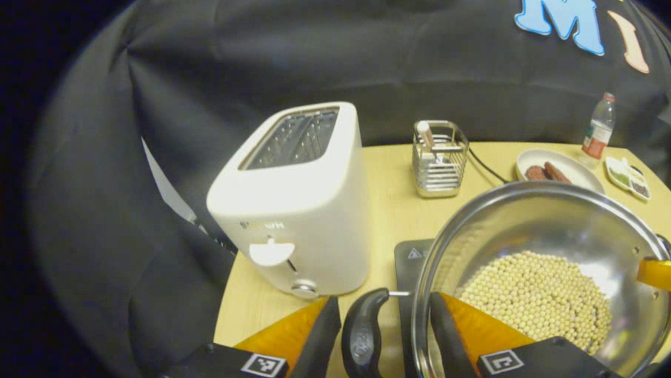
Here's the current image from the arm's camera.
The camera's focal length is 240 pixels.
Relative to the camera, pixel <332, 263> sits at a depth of 18.7 centimetres.
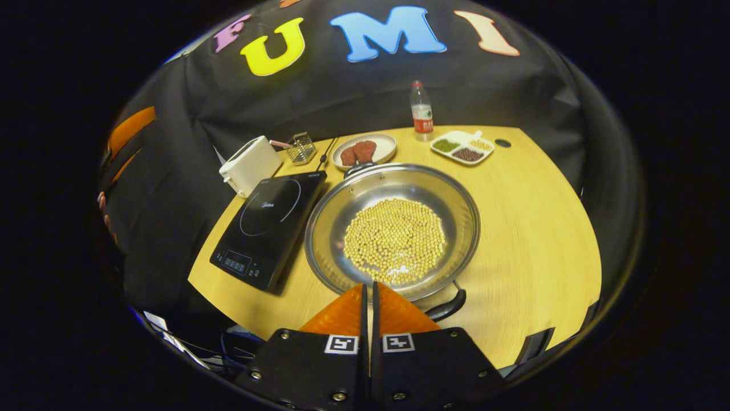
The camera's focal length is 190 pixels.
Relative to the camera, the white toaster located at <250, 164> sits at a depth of 50.9 centimetres.
